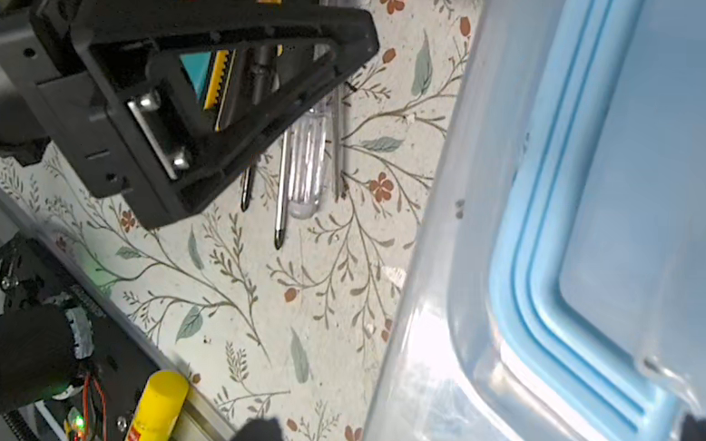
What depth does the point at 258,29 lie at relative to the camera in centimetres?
18.5

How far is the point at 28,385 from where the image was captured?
0.494 m

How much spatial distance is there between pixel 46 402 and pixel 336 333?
305mm

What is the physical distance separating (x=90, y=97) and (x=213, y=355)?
0.918 ft

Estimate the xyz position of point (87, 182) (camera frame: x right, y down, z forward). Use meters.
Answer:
(-0.080, -0.014, 0.214)

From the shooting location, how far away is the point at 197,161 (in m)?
0.200

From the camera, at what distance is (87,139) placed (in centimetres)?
20.1

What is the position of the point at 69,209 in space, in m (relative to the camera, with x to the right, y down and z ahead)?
(-0.215, -0.015, 0.547)

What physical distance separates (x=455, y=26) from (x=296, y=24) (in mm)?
135

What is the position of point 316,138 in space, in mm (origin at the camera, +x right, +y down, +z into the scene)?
(-18, -46, 358)

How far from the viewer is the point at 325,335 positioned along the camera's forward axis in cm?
37.5

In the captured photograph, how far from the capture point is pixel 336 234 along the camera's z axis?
0.362 metres

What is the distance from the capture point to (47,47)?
0.188 meters

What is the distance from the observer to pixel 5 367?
19.01 inches

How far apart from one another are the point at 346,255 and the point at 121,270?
21.8 cm

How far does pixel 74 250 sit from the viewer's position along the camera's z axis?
54.6cm
